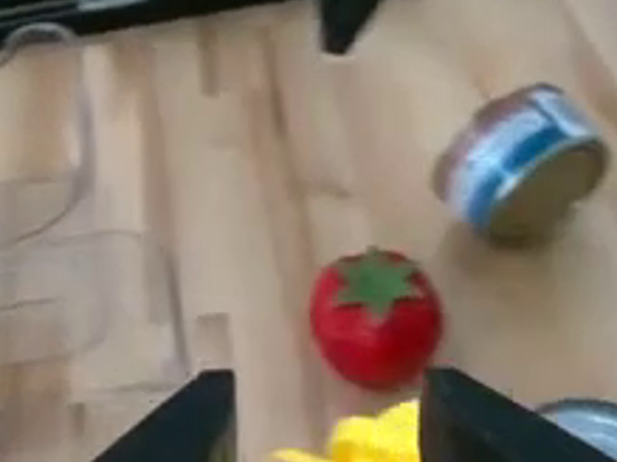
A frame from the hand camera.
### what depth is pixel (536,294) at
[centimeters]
49.5 cm

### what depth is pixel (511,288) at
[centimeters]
49.9 cm

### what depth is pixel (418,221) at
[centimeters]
53.6 cm

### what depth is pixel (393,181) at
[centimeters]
55.9 cm

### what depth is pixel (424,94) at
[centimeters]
60.7 cm

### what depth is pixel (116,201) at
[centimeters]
56.7 cm

